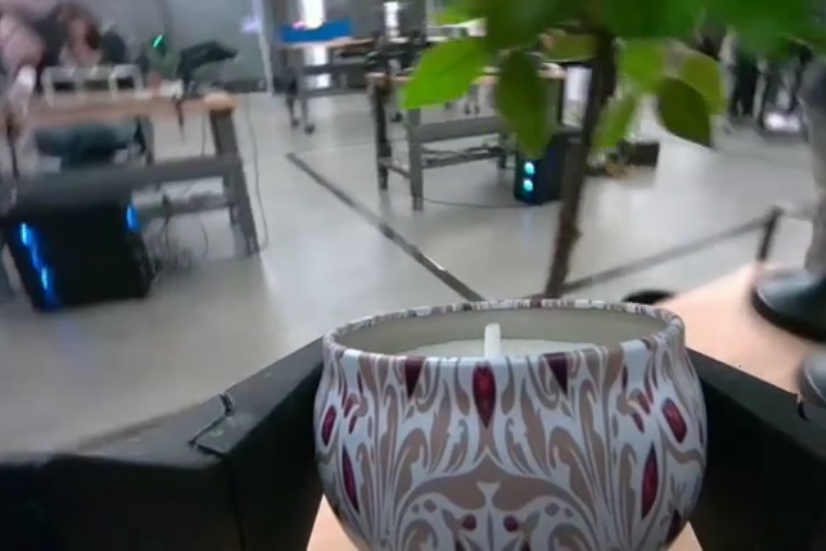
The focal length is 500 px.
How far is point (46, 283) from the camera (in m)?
2.255
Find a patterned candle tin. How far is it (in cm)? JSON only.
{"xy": [510, 430], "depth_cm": 6.2}
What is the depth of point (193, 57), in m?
2.748
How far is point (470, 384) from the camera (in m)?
0.063
